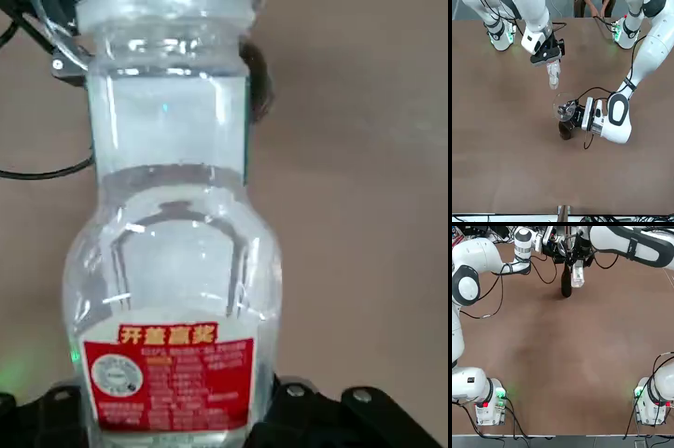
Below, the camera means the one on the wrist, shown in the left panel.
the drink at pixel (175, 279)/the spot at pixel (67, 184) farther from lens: the spot at pixel (67, 184)
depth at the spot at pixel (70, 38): 20.4 cm
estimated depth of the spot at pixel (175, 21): 12.0 cm
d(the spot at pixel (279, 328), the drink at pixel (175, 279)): 48.8 cm
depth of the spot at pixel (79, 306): 11.0 cm
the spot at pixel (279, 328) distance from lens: 56.1 cm
